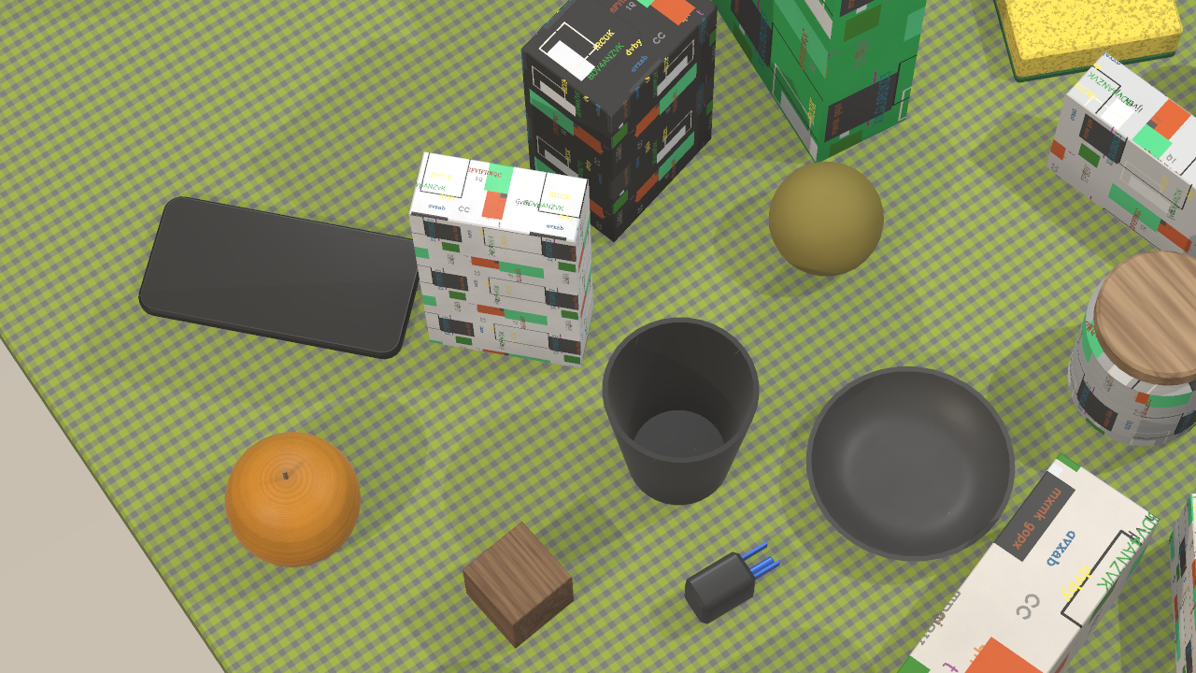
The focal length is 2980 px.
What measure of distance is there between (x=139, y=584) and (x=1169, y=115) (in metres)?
1.049

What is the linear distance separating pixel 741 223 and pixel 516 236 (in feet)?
0.744

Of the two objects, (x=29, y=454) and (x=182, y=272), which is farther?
(x=29, y=454)

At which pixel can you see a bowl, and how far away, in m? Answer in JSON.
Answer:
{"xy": [910, 464], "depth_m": 1.701}

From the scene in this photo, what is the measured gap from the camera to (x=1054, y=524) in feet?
5.222

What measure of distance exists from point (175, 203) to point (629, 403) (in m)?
0.307

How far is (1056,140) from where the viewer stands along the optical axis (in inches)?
68.66

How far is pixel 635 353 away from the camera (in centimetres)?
164.3

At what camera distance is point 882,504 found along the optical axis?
169.1 cm

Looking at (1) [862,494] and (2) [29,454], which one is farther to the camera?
(2) [29,454]

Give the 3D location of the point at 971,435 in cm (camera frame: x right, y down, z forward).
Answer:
(21.3, 5.6, 170.2)

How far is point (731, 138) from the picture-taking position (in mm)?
1789

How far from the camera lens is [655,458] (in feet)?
5.250

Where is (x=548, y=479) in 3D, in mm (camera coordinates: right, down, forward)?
(-29, 82, 1704)

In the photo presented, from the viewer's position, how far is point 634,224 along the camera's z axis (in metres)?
1.767

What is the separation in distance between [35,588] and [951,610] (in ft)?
3.445

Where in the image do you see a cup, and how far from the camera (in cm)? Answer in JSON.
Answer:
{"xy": [679, 406], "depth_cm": 171.1}

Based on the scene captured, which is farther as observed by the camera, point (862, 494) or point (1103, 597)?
point (862, 494)

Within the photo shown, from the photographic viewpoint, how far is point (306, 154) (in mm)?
1789
